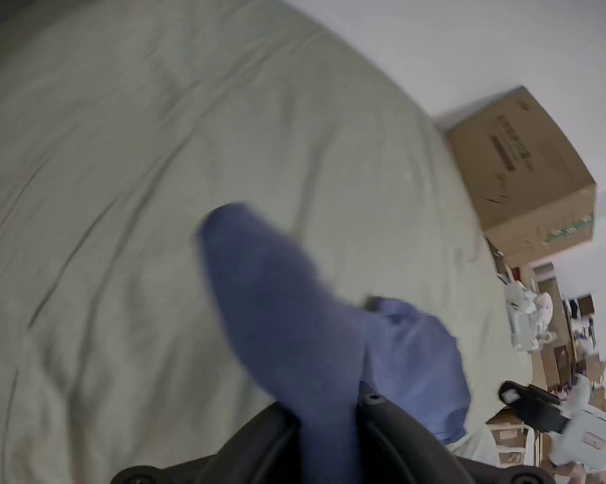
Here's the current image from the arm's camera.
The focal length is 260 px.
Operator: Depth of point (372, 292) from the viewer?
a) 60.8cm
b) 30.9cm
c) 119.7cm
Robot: b
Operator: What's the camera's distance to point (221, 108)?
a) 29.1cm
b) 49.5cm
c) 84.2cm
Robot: a
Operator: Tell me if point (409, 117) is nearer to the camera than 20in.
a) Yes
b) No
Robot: b
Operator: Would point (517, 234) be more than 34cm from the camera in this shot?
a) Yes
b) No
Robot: a
